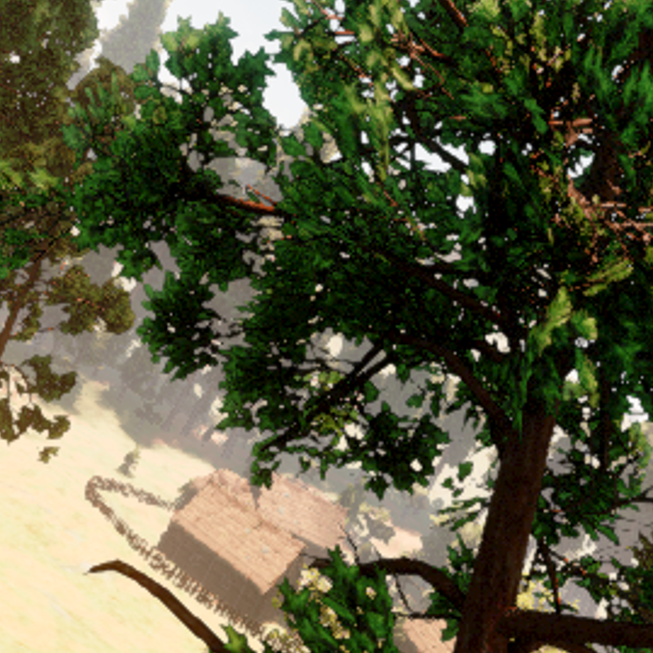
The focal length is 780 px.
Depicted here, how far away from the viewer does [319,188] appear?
15.0ft

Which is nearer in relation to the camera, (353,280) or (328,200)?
(328,200)

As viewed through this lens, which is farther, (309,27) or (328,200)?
(328,200)

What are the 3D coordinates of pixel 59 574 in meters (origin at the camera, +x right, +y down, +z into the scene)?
(-20.53, 18.07, 62.13)

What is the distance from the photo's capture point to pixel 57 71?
115 ft

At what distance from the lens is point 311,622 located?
17.8ft

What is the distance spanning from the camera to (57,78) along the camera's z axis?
1453 inches

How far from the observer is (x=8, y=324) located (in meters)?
39.8

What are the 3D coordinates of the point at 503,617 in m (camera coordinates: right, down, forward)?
(1.32, 2.13, 6.70)

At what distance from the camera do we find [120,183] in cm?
645

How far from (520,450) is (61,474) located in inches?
3151

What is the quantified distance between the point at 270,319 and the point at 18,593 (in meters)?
53.1

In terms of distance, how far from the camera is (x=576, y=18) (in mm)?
3552

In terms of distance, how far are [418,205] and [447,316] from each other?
2.06 meters

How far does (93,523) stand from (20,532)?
26.3ft

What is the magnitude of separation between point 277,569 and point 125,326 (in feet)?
156

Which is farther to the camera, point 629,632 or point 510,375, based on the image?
point 629,632

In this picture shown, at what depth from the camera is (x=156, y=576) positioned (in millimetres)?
71031

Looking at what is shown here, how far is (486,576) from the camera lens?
22.3ft

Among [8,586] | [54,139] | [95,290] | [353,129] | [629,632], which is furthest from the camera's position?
[8,586]

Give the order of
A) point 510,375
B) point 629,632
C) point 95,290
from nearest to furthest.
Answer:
1. point 510,375
2. point 629,632
3. point 95,290

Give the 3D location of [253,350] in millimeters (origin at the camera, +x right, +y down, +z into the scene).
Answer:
(-796, 190, 8361)

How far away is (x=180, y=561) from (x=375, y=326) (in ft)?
266
